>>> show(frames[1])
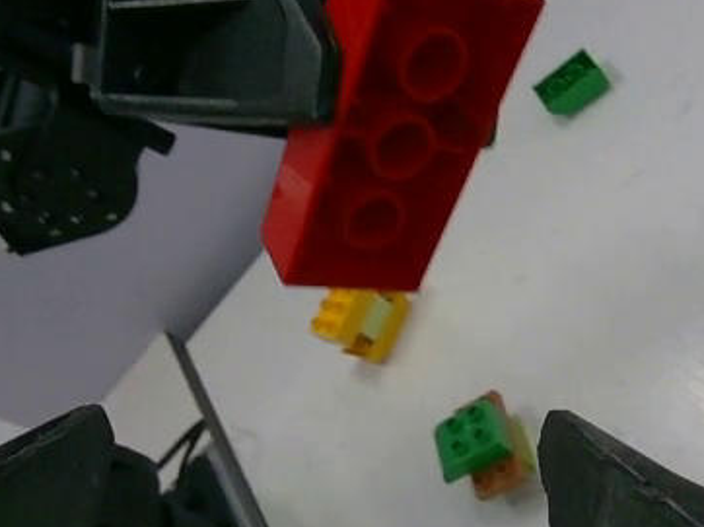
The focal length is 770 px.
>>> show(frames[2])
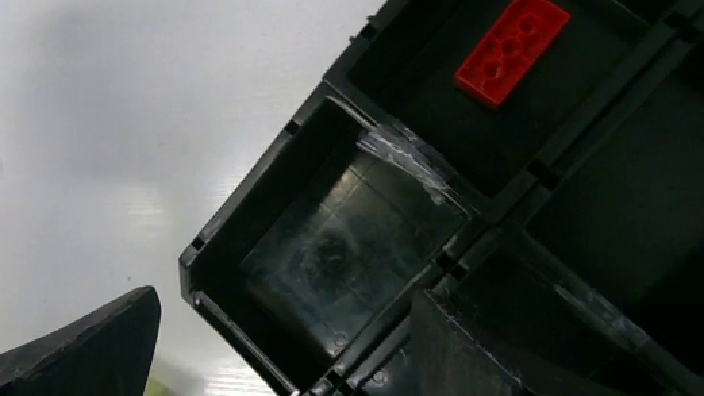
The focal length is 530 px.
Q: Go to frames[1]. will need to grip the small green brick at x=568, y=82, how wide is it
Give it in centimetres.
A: That'd be about 4.9 cm.
